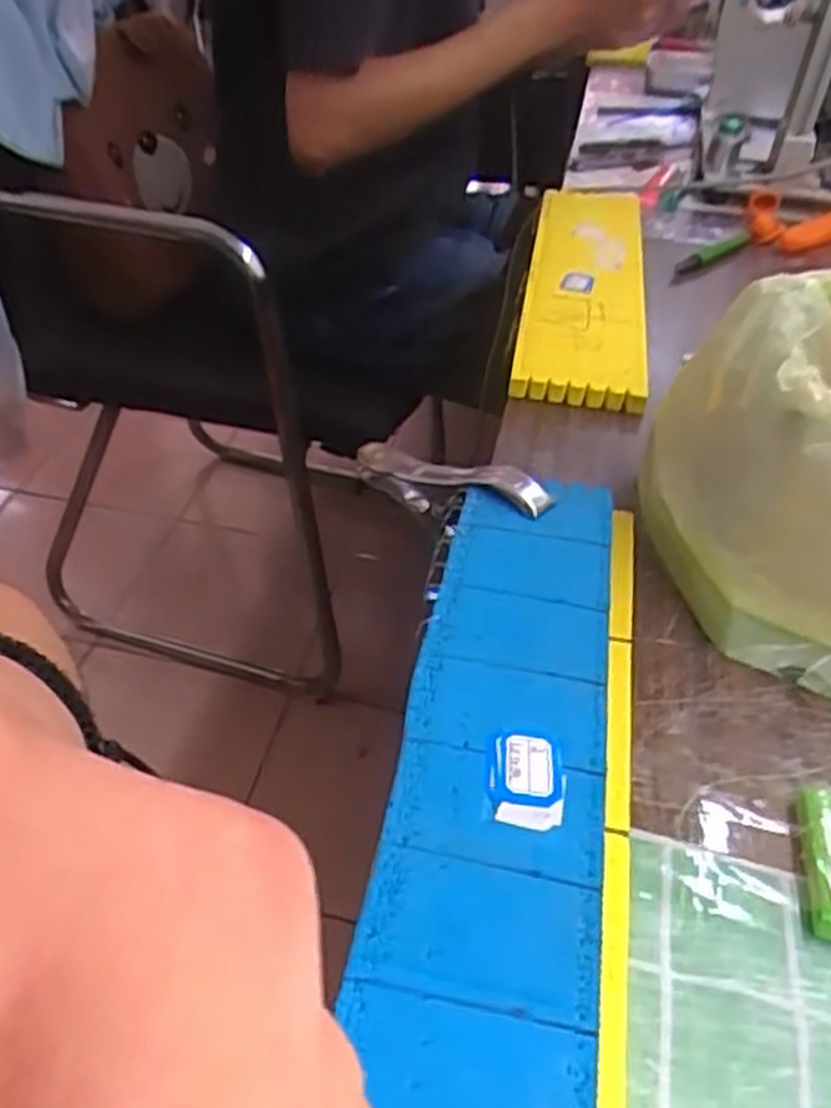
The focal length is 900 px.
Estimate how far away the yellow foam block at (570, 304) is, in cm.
68.3
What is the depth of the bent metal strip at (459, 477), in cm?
46.9
